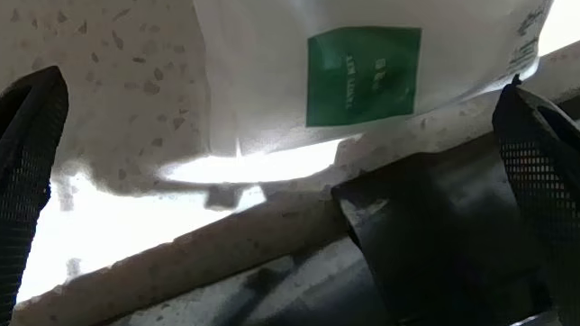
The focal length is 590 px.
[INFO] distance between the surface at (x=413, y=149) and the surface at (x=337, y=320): 59 mm.
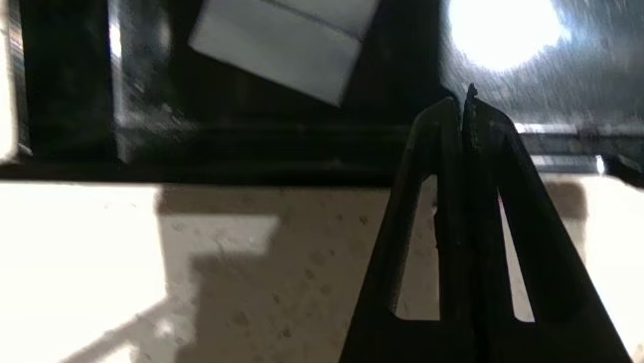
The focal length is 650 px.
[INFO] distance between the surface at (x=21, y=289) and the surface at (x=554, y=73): 158 mm.
